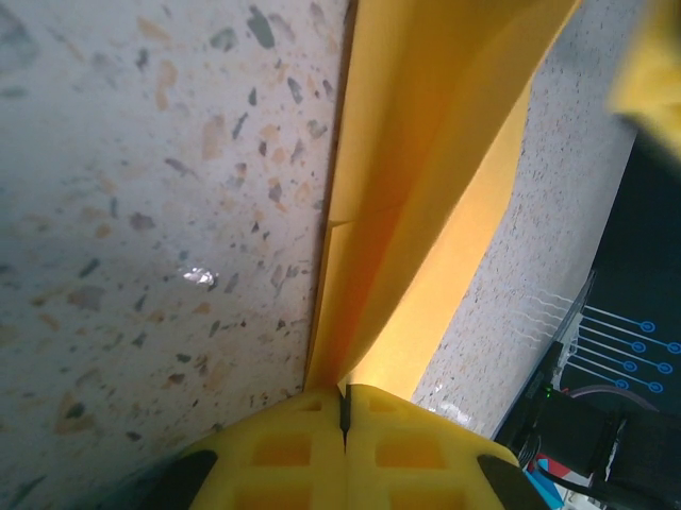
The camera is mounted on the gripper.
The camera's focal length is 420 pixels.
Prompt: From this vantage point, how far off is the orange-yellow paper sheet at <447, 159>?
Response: About 0.09 m

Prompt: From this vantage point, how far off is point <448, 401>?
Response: About 0.18 m

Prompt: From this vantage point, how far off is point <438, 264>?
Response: About 0.12 m

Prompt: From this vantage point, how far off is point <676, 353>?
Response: About 0.58 m

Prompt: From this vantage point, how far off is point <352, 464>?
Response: About 0.06 m

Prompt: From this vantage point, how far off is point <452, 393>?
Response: About 0.18 m

